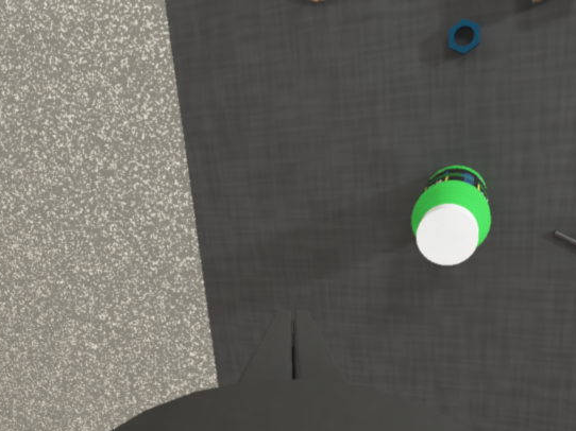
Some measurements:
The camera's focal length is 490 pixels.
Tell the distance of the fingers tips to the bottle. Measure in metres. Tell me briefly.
Around 0.136 m, I'd say.
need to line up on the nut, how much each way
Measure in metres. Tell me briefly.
Slide 0.111 m to the right and 0.123 m up.
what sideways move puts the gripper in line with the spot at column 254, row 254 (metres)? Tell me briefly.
Something like 0.033 m to the left.
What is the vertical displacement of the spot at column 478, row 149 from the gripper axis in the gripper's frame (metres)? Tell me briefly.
Should be 0.043 m up.
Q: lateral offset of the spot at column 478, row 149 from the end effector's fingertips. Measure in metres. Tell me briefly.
0.134 m to the right or so.
